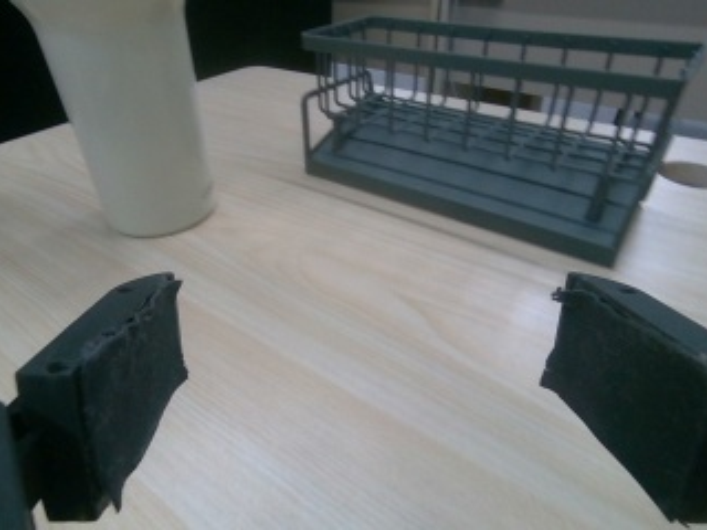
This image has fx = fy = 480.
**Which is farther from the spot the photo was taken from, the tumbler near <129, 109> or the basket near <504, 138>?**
the basket

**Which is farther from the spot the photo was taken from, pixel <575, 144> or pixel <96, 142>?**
pixel <575, 144>

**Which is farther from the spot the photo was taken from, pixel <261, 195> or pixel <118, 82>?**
pixel <261, 195>

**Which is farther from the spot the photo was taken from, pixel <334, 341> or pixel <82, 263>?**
pixel <82, 263>

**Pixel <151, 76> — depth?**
25.8 cm

